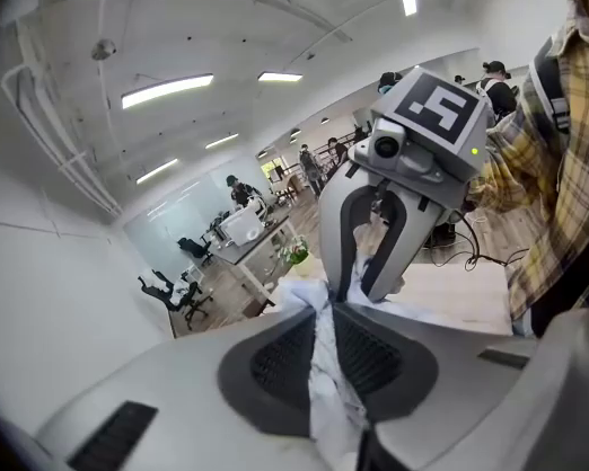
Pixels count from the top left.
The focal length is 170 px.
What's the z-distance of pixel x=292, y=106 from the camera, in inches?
152.6 inches
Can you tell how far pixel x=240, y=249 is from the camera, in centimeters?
174.6 centimeters
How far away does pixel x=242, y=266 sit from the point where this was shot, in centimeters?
158.7 centimeters
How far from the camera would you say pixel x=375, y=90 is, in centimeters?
293.8 centimeters
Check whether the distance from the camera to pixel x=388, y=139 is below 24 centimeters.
Yep
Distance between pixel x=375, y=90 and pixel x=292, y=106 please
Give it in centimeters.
217.8 centimeters
